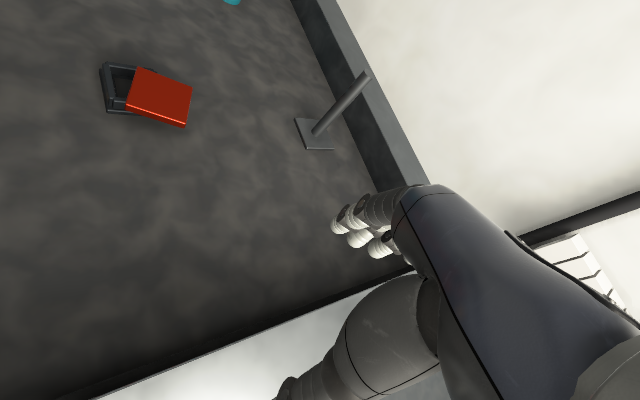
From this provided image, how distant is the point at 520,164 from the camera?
1725 mm

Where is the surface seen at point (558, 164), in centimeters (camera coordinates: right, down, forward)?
(119.2, -17.7, 159.7)

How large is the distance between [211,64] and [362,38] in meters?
2.232

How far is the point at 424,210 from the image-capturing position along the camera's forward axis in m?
0.117

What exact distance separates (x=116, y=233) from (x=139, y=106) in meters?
0.155

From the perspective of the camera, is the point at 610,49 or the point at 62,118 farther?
the point at 610,49

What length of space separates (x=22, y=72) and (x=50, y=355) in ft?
1.054

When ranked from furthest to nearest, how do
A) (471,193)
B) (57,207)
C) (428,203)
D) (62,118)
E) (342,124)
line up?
1. (471,193)
2. (342,124)
3. (62,118)
4. (57,207)
5. (428,203)

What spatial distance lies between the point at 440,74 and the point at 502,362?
224.5 centimetres

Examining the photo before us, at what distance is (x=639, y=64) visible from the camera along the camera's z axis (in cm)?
135.4

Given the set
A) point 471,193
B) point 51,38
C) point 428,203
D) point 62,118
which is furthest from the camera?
point 471,193

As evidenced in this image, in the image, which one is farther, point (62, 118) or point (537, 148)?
point (537, 148)

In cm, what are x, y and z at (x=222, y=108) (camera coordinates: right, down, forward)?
(-15.9, -14.9, 52.2)

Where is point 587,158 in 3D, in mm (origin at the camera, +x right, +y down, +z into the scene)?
(1263, -196, 1510)

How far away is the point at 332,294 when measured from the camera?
47.5 centimetres

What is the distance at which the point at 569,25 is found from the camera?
1.519 m

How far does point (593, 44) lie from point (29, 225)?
6.728 feet

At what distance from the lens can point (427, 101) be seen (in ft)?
6.908

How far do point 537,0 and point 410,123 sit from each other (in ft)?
2.956

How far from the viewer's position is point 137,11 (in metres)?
0.515

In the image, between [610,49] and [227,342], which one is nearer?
[227,342]

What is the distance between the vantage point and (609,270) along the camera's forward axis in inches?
58.45

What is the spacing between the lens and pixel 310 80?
70.0 cm
